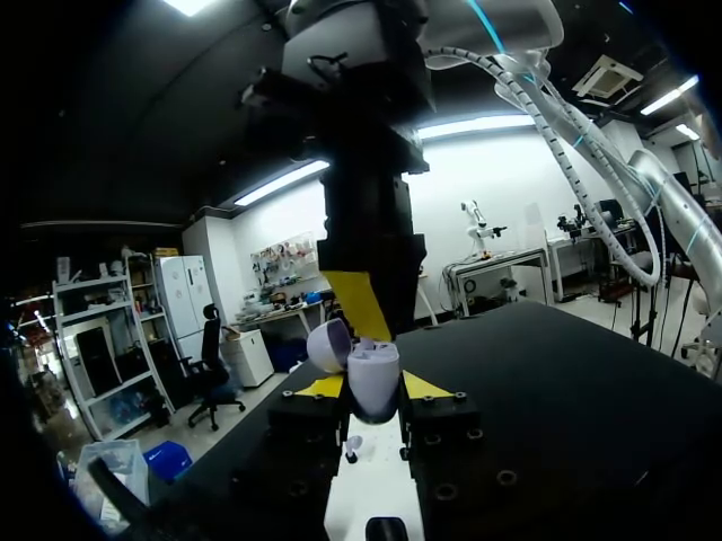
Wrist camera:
the point at (525, 148) z distance from camera: 2.62 m
the point at (225, 168) z distance from camera: 2.93 m
the point at (398, 388) z distance from camera: 0.11 m
the point at (253, 372) z distance from camera: 2.32 m
the point at (492, 271) z distance from camera: 2.85 m
the point at (539, 419) z distance from camera: 0.19 m
the point at (263, 242) camera depth: 3.41 m
